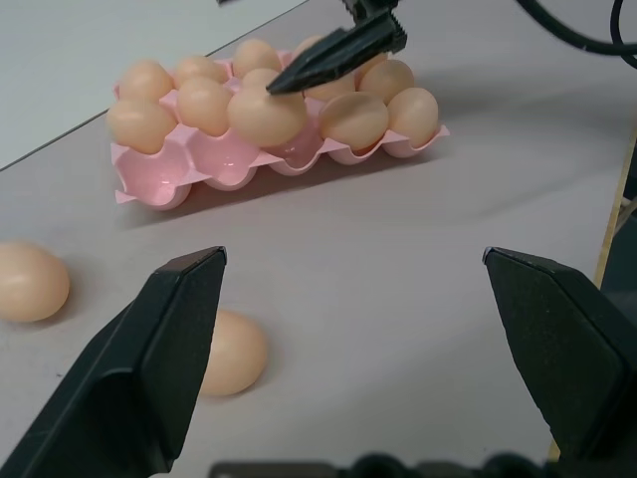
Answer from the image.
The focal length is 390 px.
The spot at pixel (271, 104) sits deeper in the scene than the spot at pixel (571, 386), by 17 cm.
Measured from the camera, the spot at pixel (209, 304) is 9 cm away.
The distance between the lens and the spot at pixel (540, 384) is 8 cm.
